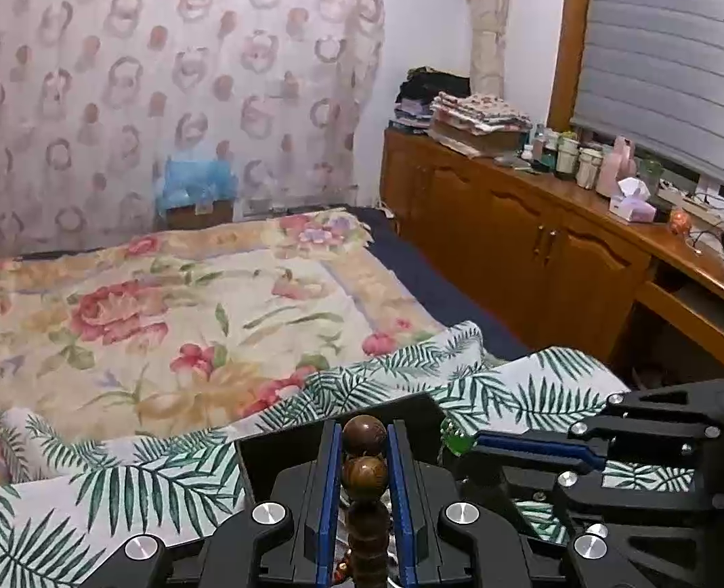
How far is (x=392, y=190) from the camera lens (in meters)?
2.179

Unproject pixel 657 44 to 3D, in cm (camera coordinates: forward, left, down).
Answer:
(111.1, -114.9, -102.1)

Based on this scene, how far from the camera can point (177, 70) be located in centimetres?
151.5

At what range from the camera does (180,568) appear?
6.2cm

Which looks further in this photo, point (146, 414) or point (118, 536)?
point (146, 414)

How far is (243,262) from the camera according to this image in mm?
1121

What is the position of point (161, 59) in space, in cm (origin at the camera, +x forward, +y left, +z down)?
(145.2, 86.1, -103.9)

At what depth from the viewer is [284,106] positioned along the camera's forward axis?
1804mm

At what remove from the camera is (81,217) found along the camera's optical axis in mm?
1584

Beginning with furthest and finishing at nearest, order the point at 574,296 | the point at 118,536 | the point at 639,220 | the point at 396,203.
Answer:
the point at 396,203, the point at 574,296, the point at 639,220, the point at 118,536

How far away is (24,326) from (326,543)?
108.8cm

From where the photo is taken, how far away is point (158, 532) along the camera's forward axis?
0.674 ft

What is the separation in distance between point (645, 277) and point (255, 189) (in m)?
1.681

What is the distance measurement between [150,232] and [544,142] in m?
1.825

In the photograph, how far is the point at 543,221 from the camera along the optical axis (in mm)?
1334

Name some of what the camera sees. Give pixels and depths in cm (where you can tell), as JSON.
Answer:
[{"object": "palm-leaf cloth", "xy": [48, 519], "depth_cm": 18.9}, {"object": "brown bead bracelet", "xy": [366, 506]}]

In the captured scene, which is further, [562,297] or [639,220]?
[562,297]

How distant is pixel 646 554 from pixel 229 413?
0.639 meters
